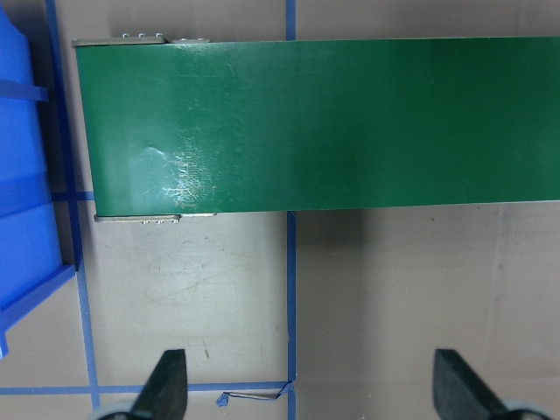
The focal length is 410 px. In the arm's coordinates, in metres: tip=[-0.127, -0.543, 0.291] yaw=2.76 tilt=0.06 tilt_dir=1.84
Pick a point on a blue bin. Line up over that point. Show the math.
Blue bin: at (33, 271)
Going straight down, the gripper lands at: (285, 220)
Offset right in the image ~ -0.250 m
Offset up in the image ~ -0.033 m
Image right, in the arm's axes = (cos(yaw), sin(yaw)) = (cos(2.76), sin(2.76)) = (-0.928, 0.372)
Image up, in the arm's axes = (-sin(yaw), cos(yaw)) = (-0.372, -0.928)
Move = offset right * image right + offset up * image up = -0.250 * (-0.928, 0.372) + (-0.033) * (-0.372, -0.928) = (0.244, -0.062) m
New position = tip + move = (-0.127, -0.543) + (0.244, -0.062) = (0.117, -0.605) m
Length of the move = sqrt(0.244**2 + (-0.062)**2) = 0.252 m
Already lined up (within 0.02 m)? 0.252 >= 0.02, so no
